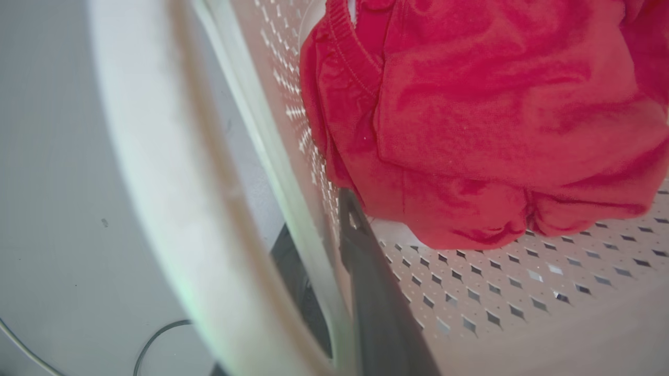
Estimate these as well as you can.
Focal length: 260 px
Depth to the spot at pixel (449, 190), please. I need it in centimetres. 18.1 centimetres.
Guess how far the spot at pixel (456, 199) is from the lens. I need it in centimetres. 17.9 centimetres.
